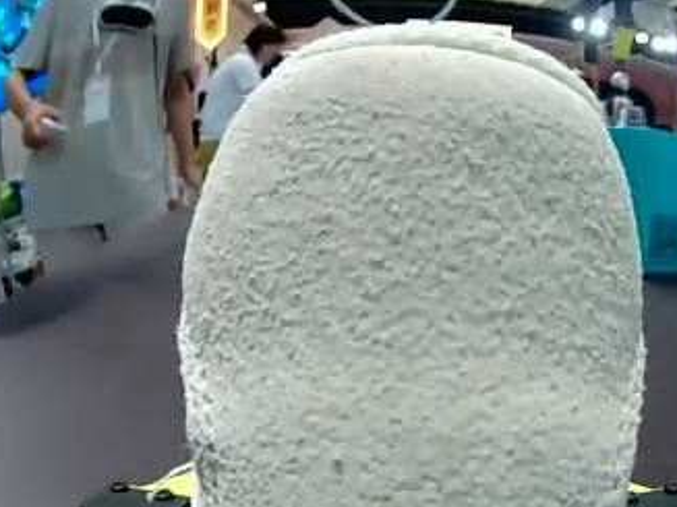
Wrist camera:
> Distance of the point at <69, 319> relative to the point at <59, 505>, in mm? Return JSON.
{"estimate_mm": 220}
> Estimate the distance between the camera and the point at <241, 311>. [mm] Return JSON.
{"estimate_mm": 56}
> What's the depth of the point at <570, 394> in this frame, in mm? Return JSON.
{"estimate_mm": 47}
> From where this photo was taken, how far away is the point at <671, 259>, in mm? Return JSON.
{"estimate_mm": 331}
